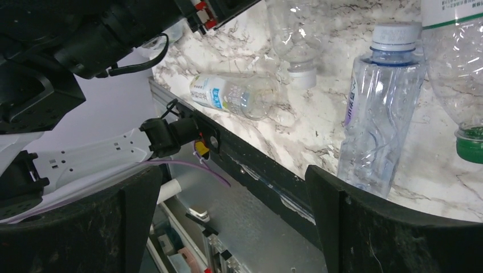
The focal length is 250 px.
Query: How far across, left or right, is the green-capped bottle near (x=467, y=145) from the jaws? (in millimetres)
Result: right: 169 mm
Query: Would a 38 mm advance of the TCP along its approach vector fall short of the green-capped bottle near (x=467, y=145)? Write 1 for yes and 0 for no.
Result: 0
